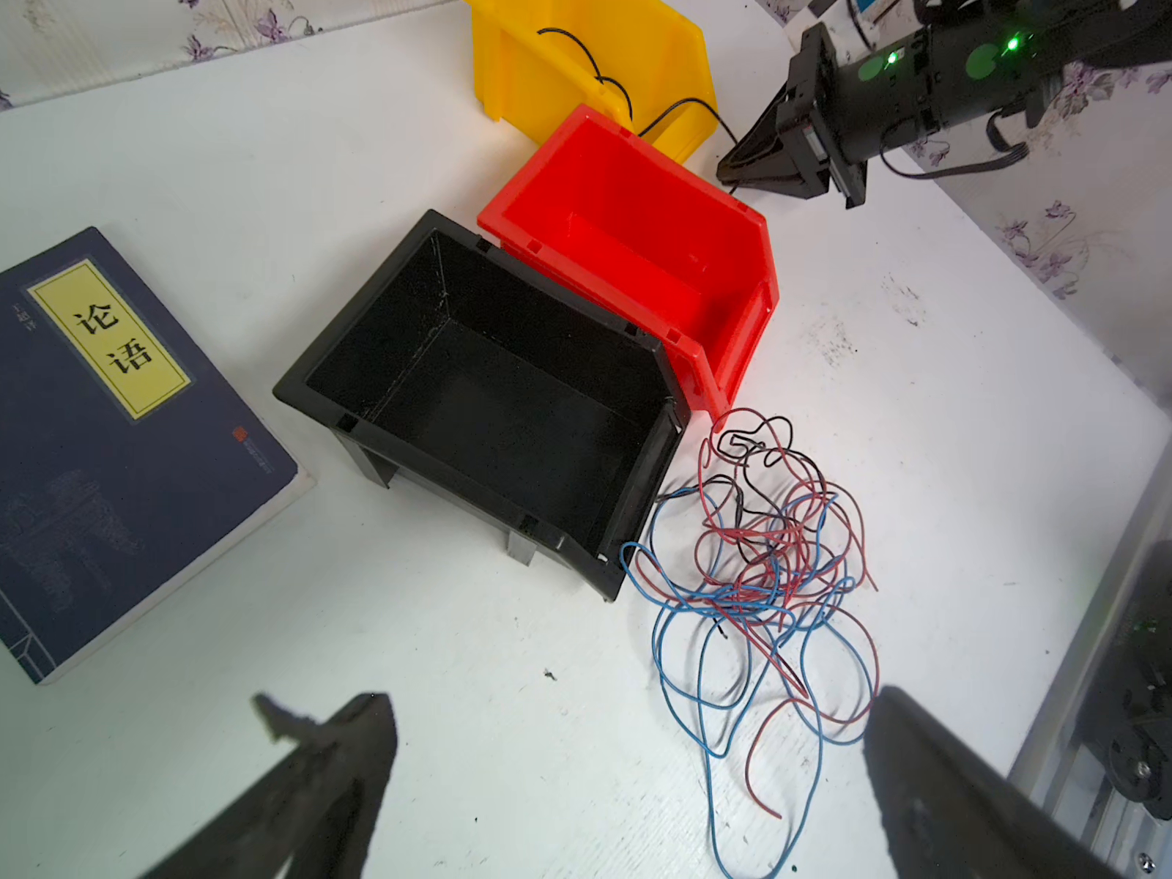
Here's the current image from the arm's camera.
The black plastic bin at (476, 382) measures 12 cm across.
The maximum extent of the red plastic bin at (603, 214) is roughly 18 cm.
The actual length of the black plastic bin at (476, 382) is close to 18 cm.
